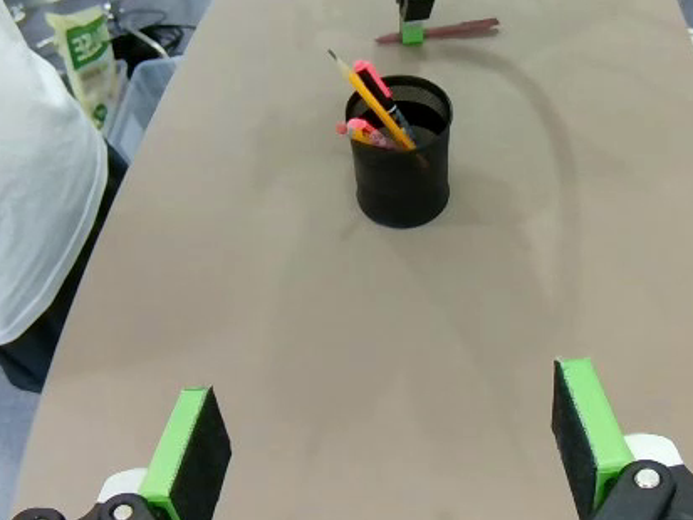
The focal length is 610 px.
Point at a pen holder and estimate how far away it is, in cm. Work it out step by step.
Pixel: (403, 187)
Edge pixels: (352, 149), (446, 153)
Apparent size = √((446 - 352)² + (153 - 149)²) = 94 px
Physical size ≈ 7.2 cm
Distance from the camera = focal length × physical size / apparent size = 610 × 7.2 / 94 = 46.7 cm
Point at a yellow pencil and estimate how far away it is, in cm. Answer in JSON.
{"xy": [396, 131], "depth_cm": 45.4}
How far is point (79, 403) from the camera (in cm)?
44.2
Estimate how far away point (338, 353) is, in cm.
45.7
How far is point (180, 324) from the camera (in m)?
0.480
